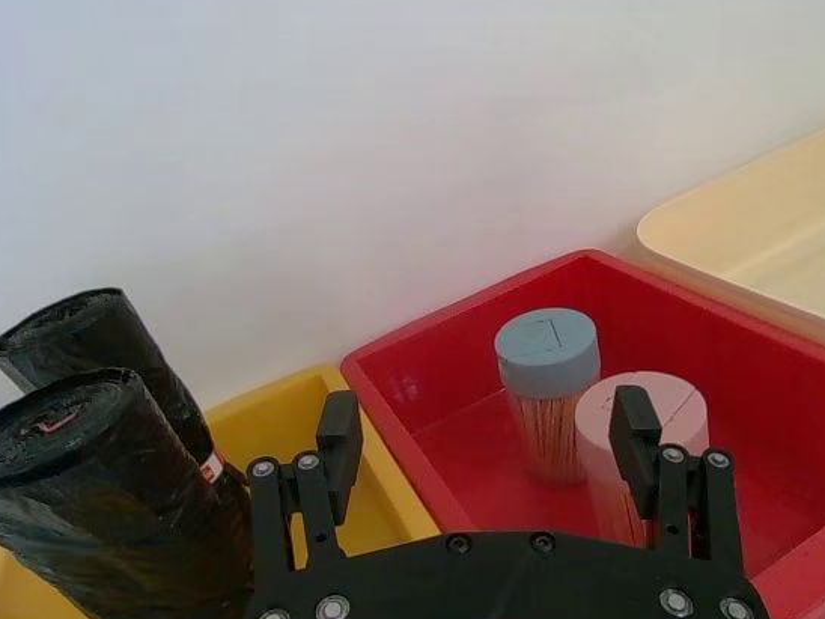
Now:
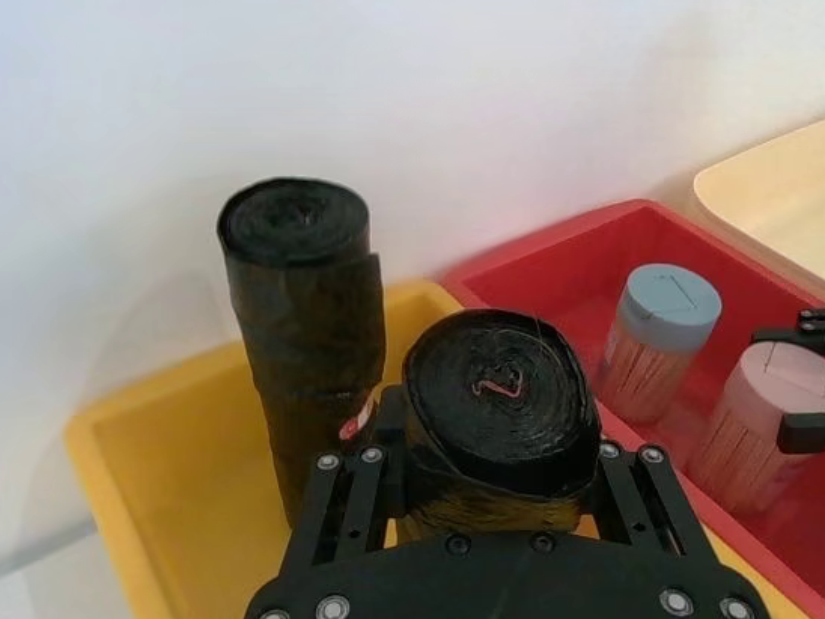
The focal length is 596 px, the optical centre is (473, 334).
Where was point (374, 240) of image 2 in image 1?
[258, 334]
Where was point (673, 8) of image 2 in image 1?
[525, 64]
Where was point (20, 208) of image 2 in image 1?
out of view
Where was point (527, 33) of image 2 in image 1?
[347, 129]
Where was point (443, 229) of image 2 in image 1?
[334, 315]
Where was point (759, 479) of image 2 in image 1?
[633, 535]
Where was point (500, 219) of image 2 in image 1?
[401, 297]
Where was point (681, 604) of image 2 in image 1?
on the gripper
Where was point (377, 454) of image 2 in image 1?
on the gripper
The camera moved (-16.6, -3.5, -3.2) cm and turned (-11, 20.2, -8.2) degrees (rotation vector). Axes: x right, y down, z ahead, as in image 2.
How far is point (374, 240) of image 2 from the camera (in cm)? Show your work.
Match in image 1: (258, 334)
Lens distortion: small
Without the rotation = (258, 334) rotated by (11, -20.2, 8.2) degrees = (-26, 147)
Shift in x = -26 - 374 = -400 px
Pixels from centre = -26 - 473 = -499 px
Depth = (focal length * move right - pixels from centre * move ahead) / shift = (596 * (-16.6) - (-499) * (-3.2)) / (-400) = (-9893.6 - 1596.8) / (-400) = -11490.4 / (-400) = 28.7 cm
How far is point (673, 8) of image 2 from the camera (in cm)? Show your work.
Match in image 1: (525, 64)
Lens distortion: small
Without the rotation = (525, 64) rotated by (11, -20.2, 8.2) degrees = (358, -102)
Shift in x = 358 - 673 = -315 px
Pixels from centre = 358 - 473 = -115 px
Depth = (focal length * move right - pixels from centre * move ahead) / shift = (596 * (-16.6) - (-115) * (-3.2)) / (-315) = (-9893.6 - 368) / (-315) = -10261.6 / (-315) = 32.6 cm
